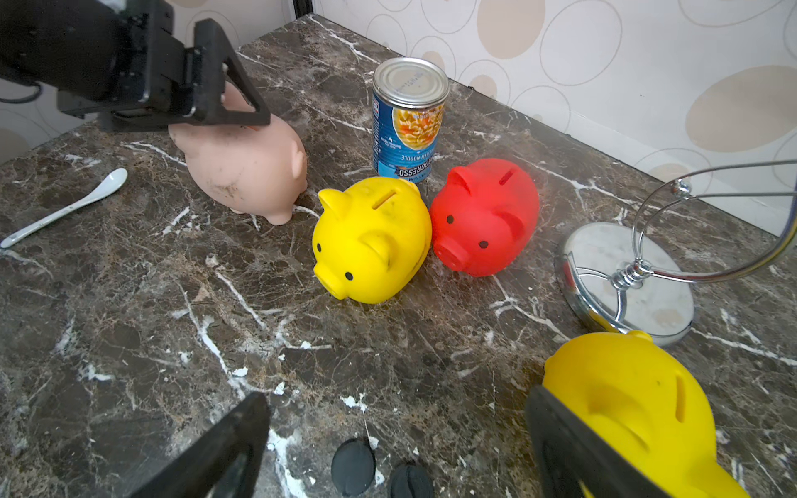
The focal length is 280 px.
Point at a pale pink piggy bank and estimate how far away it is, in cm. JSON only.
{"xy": [247, 163], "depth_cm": 26.5}
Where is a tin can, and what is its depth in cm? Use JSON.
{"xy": [411, 84], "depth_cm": 30.3}
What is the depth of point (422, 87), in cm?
30.0
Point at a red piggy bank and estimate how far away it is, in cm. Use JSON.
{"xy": [485, 206], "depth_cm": 24.3}
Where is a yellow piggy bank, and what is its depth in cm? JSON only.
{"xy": [372, 235], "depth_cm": 21.8}
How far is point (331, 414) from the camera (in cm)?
24.3
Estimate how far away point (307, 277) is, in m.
0.30
